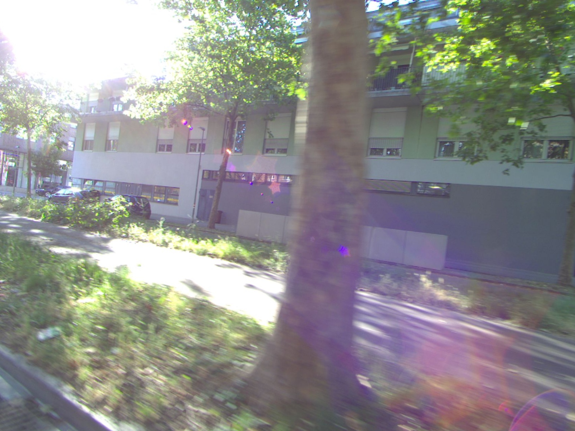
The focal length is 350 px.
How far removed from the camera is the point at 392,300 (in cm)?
606

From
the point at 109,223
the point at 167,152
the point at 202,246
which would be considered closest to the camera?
the point at 202,246

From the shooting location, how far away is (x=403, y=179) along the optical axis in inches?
772

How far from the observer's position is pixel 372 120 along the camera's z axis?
7.14 ft

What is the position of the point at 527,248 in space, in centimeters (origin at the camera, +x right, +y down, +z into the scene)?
(1121, 148, 1638)

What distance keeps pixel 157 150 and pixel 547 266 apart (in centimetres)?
2849

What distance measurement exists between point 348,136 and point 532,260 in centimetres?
1801

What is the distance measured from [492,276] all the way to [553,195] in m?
6.07

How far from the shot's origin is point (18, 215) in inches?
535

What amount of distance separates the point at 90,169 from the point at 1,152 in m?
30.5

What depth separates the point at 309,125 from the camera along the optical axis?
2.25 metres

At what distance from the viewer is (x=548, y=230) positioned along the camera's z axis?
15986 mm

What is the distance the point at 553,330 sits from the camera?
5.12 metres

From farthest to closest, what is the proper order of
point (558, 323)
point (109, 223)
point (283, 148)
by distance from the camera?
1. point (283, 148)
2. point (109, 223)
3. point (558, 323)

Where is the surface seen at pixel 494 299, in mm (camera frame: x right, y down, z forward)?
(3730, 1457, 6305)

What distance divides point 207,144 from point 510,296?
24.2m

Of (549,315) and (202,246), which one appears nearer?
(549,315)

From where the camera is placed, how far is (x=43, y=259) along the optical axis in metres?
6.13

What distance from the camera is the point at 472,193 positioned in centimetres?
1773

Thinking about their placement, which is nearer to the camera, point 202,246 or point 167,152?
point 202,246

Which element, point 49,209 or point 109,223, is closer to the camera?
point 109,223

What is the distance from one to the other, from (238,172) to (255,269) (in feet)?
62.0

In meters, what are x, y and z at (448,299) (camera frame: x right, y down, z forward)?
(2.73, 1.37, 5.95)
